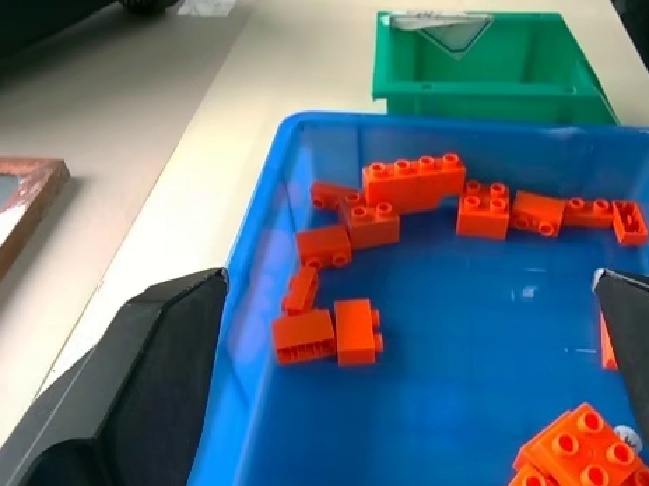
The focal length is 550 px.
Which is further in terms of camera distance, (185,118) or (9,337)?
(185,118)

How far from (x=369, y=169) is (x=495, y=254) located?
84 millimetres

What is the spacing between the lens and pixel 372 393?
244 millimetres

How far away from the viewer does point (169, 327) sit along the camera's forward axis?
76 millimetres

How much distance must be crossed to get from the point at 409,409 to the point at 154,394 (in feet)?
0.606

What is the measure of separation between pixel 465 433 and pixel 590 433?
0.171 ft

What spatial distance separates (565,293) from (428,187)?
0.307 ft

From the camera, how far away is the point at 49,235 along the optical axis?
1.123 feet

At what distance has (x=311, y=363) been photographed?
0.842 ft

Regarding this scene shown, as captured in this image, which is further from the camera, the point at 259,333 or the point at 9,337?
the point at 9,337

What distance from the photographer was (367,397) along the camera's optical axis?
24.3 cm

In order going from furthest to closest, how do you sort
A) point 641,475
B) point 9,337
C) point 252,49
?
point 252,49 > point 9,337 > point 641,475

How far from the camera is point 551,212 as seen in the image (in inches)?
11.90

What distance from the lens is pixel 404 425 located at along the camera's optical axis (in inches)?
9.15

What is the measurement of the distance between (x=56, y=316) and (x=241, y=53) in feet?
0.996

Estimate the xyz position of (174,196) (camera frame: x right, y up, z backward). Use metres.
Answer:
(-0.096, 0.030, -0.362)

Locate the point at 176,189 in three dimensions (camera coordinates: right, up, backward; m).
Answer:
(-0.096, 0.035, -0.368)

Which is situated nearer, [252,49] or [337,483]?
[337,483]

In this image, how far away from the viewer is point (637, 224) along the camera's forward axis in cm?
29.6

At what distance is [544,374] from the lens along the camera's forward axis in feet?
0.801

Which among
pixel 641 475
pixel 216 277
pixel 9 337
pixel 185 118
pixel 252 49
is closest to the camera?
pixel 216 277

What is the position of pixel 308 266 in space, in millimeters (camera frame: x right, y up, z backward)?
(-8, -12, -291)

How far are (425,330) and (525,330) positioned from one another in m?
0.049
